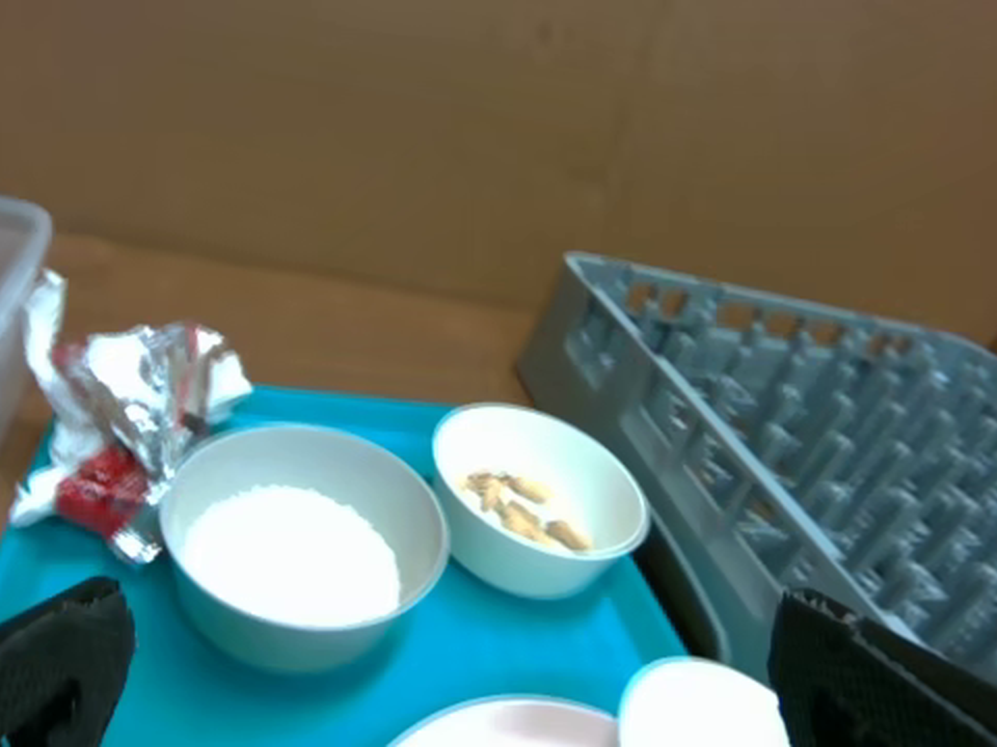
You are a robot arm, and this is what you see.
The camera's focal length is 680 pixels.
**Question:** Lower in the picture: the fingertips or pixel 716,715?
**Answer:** Pixel 716,715 is lower in the picture.

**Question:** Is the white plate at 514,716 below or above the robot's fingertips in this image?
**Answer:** In the image, the white plate at 514,716 is below the robot's fingertips.

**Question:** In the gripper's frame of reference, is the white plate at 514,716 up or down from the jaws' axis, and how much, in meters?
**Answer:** The TCP, moving up or down in the gripper frame to center on the white plate at 514,716, needs to go 0.163 meters down.

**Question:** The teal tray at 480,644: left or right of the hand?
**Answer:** Right!

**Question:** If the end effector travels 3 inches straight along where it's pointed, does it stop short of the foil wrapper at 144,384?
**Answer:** Yes.

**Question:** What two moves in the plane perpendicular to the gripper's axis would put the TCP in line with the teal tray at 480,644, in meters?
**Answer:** To center the teal tray at 480,644 on the tool axis, the gripper moves 0.013 meters right and 0.177 meters down.

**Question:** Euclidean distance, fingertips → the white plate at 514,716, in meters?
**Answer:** approx 0.196 meters

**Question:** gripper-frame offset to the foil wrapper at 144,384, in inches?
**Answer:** Move 5.6 inches left, 2.7 inches down and 8.2 inches forward.

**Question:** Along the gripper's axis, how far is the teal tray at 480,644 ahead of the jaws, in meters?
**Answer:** 0.155 meters ahead.

